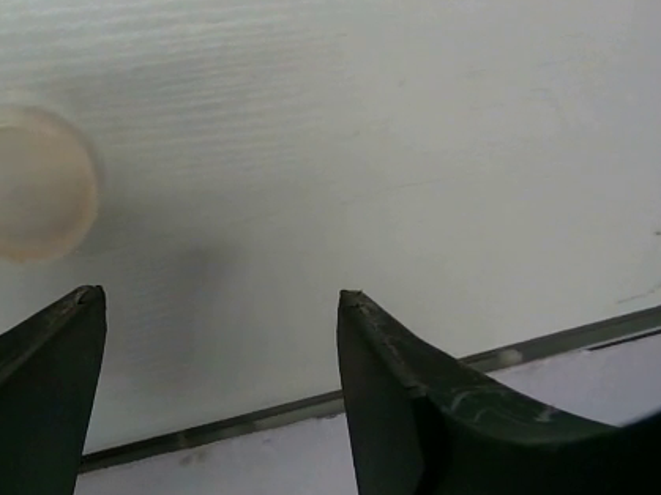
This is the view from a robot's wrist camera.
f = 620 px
Operator check: the round cream compact left or right of TCP?
Left for the round cream compact.
How far must you still advance to be level with the round cream compact (m)?
0.054 m from the fingertips.
